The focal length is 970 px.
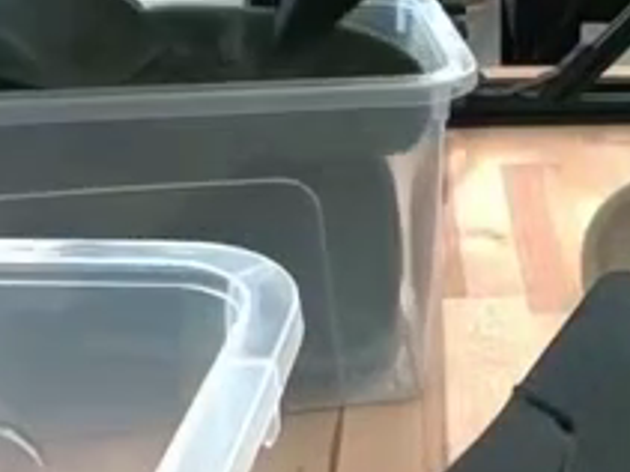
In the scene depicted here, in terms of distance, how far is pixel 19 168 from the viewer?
0.405 meters

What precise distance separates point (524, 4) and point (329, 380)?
809 millimetres

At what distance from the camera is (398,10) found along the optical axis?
0.460 meters

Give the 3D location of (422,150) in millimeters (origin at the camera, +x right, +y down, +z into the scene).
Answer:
(43, -34, 389)

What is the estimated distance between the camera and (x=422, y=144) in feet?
1.269

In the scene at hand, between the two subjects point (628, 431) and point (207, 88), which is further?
point (207, 88)

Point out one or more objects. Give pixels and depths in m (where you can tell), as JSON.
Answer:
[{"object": "clear bin", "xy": [117, 118]}, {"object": "hat", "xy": [25, 25], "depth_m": 0.400}]

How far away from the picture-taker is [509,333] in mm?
481

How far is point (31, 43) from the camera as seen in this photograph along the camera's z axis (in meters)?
0.401

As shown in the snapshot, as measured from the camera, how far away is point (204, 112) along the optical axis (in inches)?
15.10

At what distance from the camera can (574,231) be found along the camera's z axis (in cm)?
57.6

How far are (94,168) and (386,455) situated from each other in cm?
16.2

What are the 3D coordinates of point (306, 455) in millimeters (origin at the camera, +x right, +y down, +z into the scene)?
(-1, 89, 414)

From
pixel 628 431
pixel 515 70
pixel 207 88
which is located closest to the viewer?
pixel 628 431

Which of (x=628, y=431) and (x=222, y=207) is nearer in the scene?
(x=628, y=431)

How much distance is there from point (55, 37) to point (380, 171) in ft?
0.437

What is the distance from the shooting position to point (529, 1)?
44.26 inches

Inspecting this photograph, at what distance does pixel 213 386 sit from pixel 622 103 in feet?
2.117
